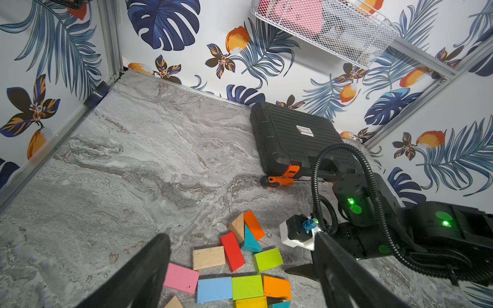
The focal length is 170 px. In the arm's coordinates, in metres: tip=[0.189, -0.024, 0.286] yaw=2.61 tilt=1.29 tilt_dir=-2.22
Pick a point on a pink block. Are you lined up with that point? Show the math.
Pink block: at (181, 277)
Where the gripper would land if it went straight down: (179, 303)
Offset right in the picture ≈ -0.006 m
Offset up in the picture ≈ 0.029 m
Picture right, in the arm's axes = (cos(yaw), sin(yaw)) = (cos(2.61), sin(2.61)) = (-0.862, 0.507)
Picture up, in the arm's axes = (-sin(yaw), cos(yaw)) = (-0.507, -0.862)
Move = offset right · picture right + offset up · picture up = -0.006 · (-0.862, 0.507) + 0.029 · (-0.507, -0.862) = (-0.010, -0.028) m
Target = tip + move = (0.189, -0.024) + (-0.010, -0.028) = (0.179, -0.052) m
Distance to move = √((-0.010)² + (-0.028)²) = 0.030 m
Lined up (within 0.02 m)? 0.030 ≥ 0.02, so no
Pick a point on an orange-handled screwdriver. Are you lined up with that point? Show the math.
Orange-handled screwdriver: at (280, 181)
Where the gripper would land if it went straight down: (179, 303)
Offset right in the picture ≈ 0.209 m
Offset up in the picture ≈ 0.248 m
Picture right, in the arm's axes = (cos(yaw), sin(yaw)) = (cos(2.61), sin(2.61)) = (-0.862, 0.507)
Picture up, in the arm's axes = (-sin(yaw), cos(yaw)) = (-0.507, -0.862)
Move = offset right · picture right + offset up · picture up = 0.209 · (-0.862, 0.507) + 0.248 · (-0.507, -0.862) = (-0.306, -0.108) m
Target = tip + move = (0.189, -0.024) + (-0.306, -0.108) = (-0.117, -0.132) m
Distance to move = √((-0.306)² + (-0.108)²) = 0.324 m
Lined up (within 0.02 m)? 0.324 ≥ 0.02, so no
